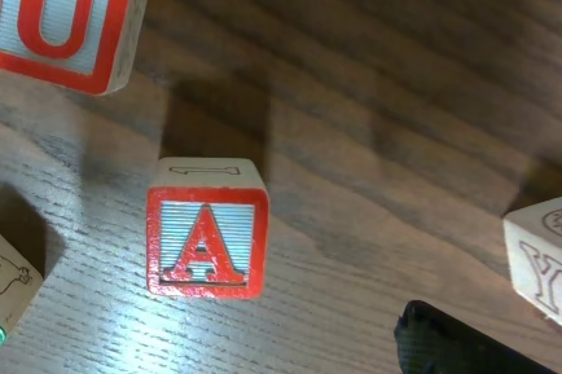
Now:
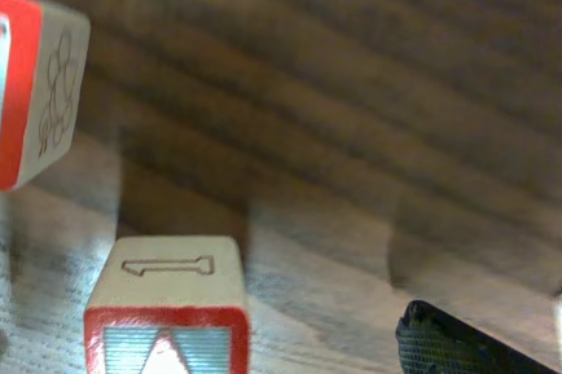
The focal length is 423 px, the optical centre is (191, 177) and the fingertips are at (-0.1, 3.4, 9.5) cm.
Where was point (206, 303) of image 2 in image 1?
[238, 185]
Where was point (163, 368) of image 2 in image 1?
[203, 238]
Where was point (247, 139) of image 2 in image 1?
[266, 80]
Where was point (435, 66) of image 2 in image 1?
[411, 27]
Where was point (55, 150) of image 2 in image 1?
[123, 78]
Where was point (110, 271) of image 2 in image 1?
[161, 171]
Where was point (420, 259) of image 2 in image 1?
[397, 182]
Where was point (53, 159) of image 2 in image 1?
[123, 85]
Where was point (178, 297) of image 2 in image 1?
[216, 183]
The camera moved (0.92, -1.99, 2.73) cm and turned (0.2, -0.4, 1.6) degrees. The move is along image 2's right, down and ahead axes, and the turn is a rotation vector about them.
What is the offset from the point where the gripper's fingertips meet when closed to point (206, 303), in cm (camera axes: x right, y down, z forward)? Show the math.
Same point in image 1: (238, 185)
Lens distortion: small
Corrected for the turn = (238, 185) rotated by (-0.2, 0.4, -1.6) degrees = (241, 185)
Disparity in y = 185 - 303 = -118 px
Pixels from centre = 185 - 177 = 8 px
Depth = (focal length * move down - pixels from centre * move ahead) / disparity = (423 * (-1.99) - 8 * 2.73) / (-118) = (-841.77 - 21.84) / (-118) = -863.61 / (-118) = 7.3 cm
Right of the camera = (x - centre x) * depth / focal length = (206 - 191) * 7.3 / 423 = 0.3 cm
Down from the camera = (y - centre y) * depth / focal length = (303 - 177) * 7.3 / 423 = 2.2 cm
Offset = (right, down, depth) - fingertips = (0.3, 2.2, 7.3) - (-0.1, 3.4, 9.5) = (0.4, -1.2, -2.2) cm
If I closed now, would that point be between the fingertips? no
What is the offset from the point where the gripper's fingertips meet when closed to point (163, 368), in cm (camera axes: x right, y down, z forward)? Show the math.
Same point in image 1: (203, 238)
Lens distortion: small
Corrected for the turn = (203, 238) rotated by (-0.2, 0.4, -1.6) degrees = (208, 239)
Disparity in y = 239 - 368 = -129 px
Pixels from centre = 239 - 177 = 62 px
Depth = (focal length * move down - pixels from centre * move ahead) / disparity = (423 * (-1.99) - 62 * 2.73) / (-129) = (-841.77 - 169.26) / (-129) = -1011.03 / (-129) = 7.8 cm
Right of the camera = (x - centre x) * depth / focal length = (163 - 191) * 7.8 / 423 = -0.5 cm
Down from the camera = (y - centre y) * depth / focal length = (368 - 177) * 7.8 / 423 = 3.5 cm
Offset = (right, down, depth) - fingertips = (-0.5, 3.5, 7.8) - (-0.1, 3.4, 9.5) = (-0.4, 0.1, -1.7) cm
If I closed now, would that point be between the fingertips? yes
